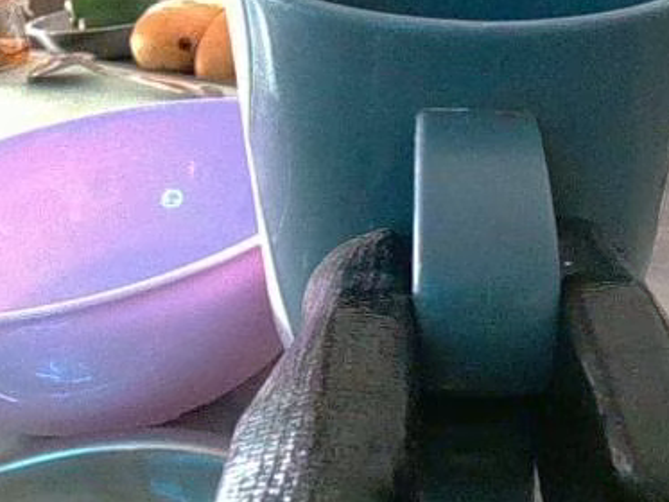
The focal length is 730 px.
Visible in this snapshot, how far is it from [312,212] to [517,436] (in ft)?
0.145

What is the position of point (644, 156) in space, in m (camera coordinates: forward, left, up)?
(0.100, -0.045, 0.014)

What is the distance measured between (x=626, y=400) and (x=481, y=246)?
0.064 ft

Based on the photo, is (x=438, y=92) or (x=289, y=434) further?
(x=438, y=92)

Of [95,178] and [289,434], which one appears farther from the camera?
[95,178]

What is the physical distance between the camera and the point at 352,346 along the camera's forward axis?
0.212 ft

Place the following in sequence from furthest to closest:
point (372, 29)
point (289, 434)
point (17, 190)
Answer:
1. point (17, 190)
2. point (372, 29)
3. point (289, 434)

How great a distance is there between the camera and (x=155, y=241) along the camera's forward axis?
25.8 centimetres

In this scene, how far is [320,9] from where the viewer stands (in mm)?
84

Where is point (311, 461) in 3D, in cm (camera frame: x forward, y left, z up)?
(5.7, 0.2, -1.6)

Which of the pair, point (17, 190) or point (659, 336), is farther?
point (17, 190)

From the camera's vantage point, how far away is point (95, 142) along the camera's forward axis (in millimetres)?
272

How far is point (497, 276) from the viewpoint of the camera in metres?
0.066

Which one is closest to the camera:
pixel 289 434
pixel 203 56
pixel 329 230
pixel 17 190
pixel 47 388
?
pixel 289 434

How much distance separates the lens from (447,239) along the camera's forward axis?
6.9cm

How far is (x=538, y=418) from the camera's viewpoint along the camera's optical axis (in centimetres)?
7.3

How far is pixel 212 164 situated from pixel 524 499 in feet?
0.660

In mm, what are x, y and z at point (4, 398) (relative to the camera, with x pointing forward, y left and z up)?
(177, 75, -33)

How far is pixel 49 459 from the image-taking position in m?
0.166

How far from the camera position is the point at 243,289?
0.170m

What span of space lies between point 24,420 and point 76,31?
57.3 cm

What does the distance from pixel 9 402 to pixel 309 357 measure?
13.5 cm

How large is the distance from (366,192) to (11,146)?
20.9 centimetres
